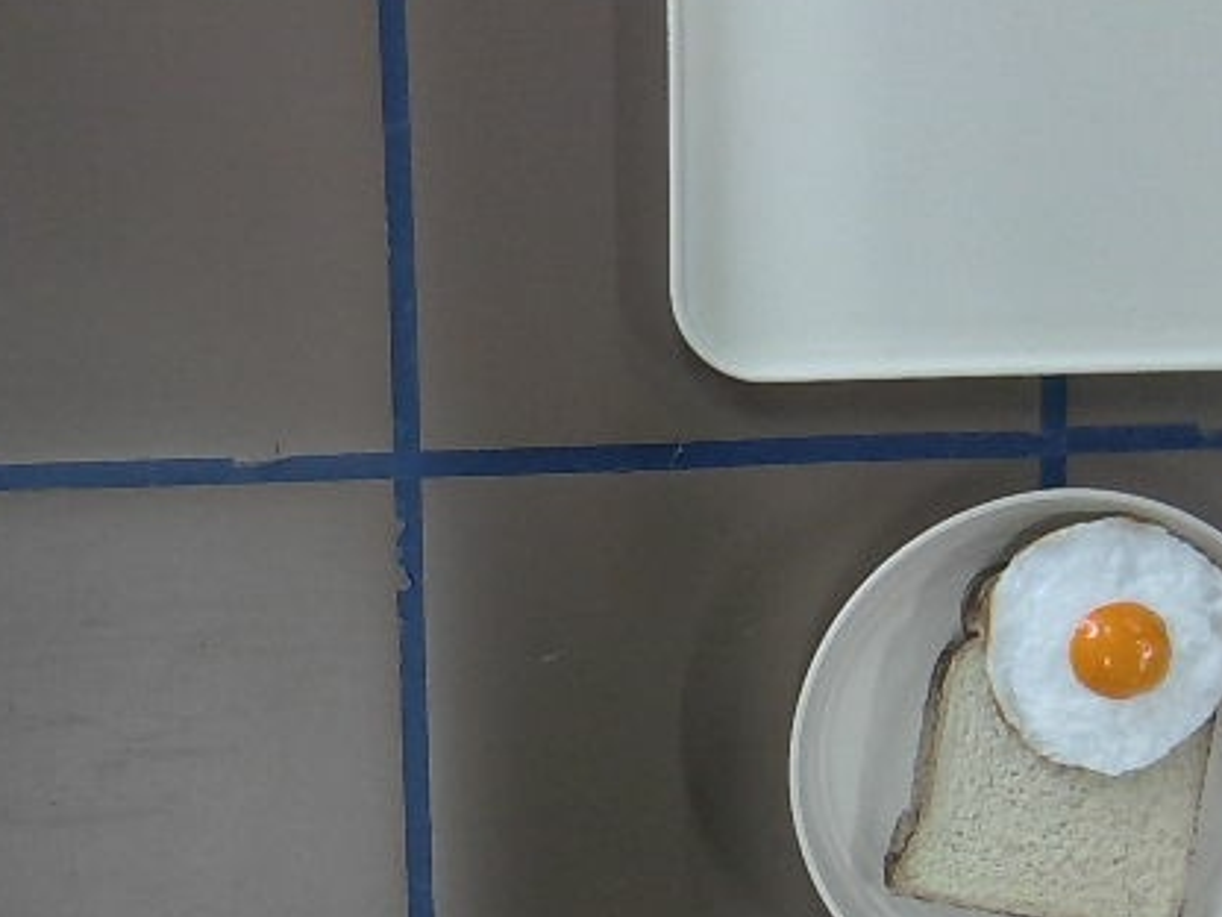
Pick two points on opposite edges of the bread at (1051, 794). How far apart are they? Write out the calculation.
Actual size: about 10.6 cm
Edge pixels: (919, 761), (1192, 829)
Size in pixels = sqrt((1192 - 919)^2 + (829 - 761)^2) = 281 px
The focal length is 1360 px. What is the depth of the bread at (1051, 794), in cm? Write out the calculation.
Depth = focal length * actual size / size in pixels = 1360 * 10.6 / 281 = 51.3 cm
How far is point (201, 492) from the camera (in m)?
0.510
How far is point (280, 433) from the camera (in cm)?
50.7
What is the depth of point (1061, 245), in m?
0.499
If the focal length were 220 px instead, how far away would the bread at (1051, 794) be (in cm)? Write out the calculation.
Depth = focal length * actual size / size in pixels = 220 * 10.6 / 281 = 8.3 cm
